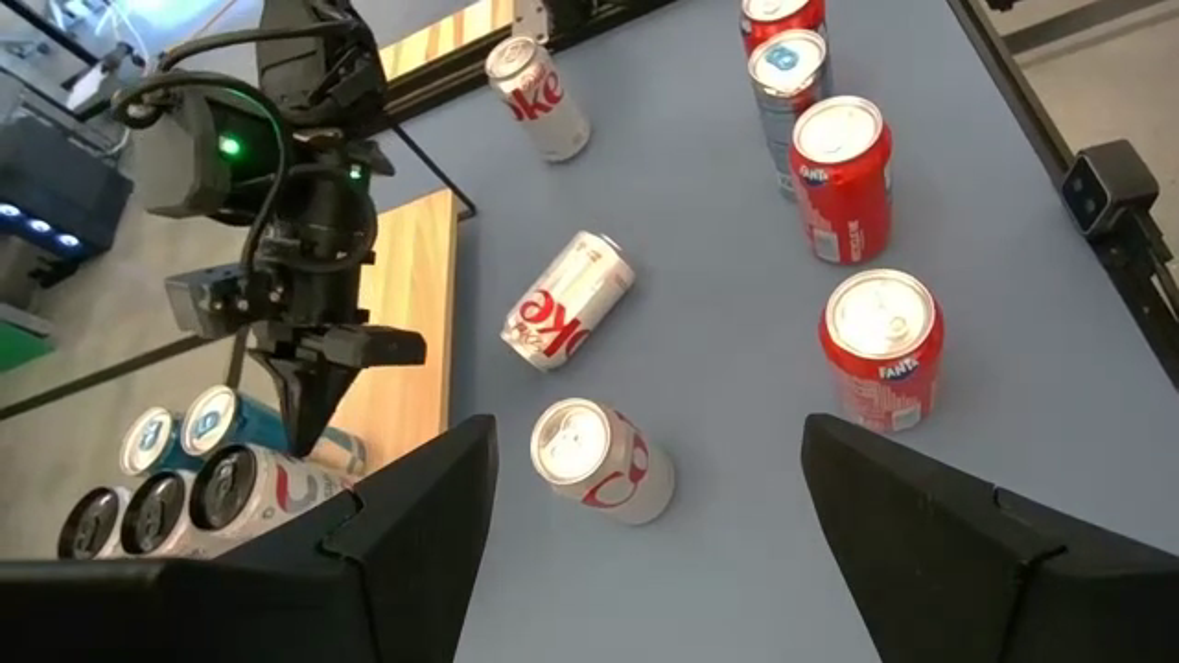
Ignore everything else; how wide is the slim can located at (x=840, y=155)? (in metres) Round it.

I'd put it at 0.06 m.

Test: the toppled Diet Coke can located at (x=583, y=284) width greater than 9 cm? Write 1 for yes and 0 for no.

0

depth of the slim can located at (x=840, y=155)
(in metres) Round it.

0.38 m.

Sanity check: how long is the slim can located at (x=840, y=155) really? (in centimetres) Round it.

It's about 12 cm long.

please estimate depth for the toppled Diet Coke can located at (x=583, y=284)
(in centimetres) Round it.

The depth is 49 cm.

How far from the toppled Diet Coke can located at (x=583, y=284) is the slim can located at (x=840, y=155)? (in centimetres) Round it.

Best guess: 21 cm.

